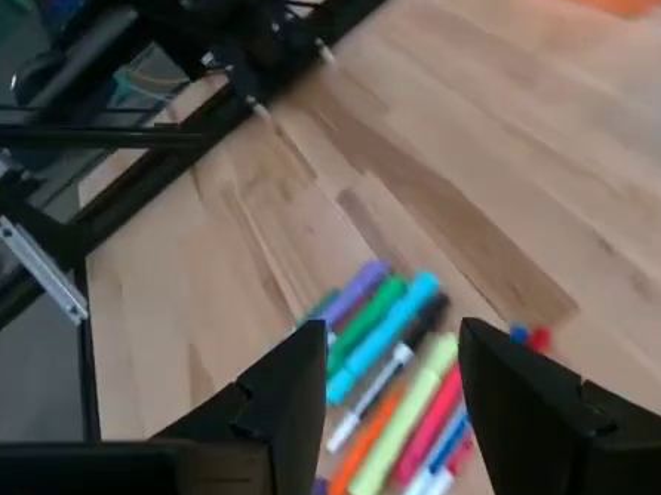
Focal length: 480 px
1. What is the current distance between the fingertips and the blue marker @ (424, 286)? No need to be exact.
25 centimeters
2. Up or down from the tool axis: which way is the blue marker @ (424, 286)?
Down
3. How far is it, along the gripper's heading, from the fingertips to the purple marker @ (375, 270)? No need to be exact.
27 centimeters
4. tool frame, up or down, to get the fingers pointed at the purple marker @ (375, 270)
Down
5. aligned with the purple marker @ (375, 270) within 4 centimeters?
No
